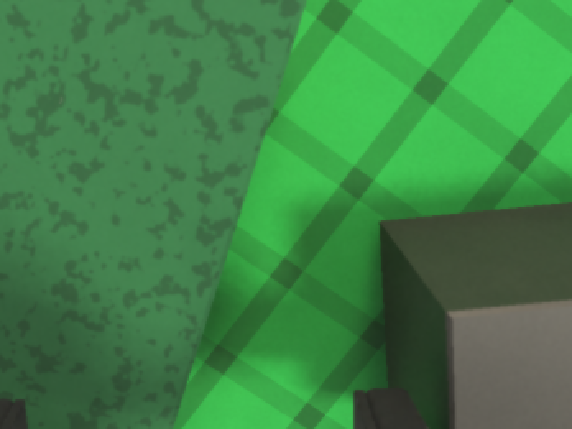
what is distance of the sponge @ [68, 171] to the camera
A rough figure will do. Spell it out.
fifteen centimetres
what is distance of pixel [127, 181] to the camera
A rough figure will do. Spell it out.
fifteen centimetres
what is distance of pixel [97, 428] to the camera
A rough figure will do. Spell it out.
sixteen centimetres
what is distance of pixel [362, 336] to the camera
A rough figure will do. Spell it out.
twenty centimetres
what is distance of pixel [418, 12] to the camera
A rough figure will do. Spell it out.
eighteen centimetres
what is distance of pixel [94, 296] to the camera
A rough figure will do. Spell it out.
fifteen centimetres
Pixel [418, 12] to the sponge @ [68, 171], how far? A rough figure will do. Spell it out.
nine centimetres
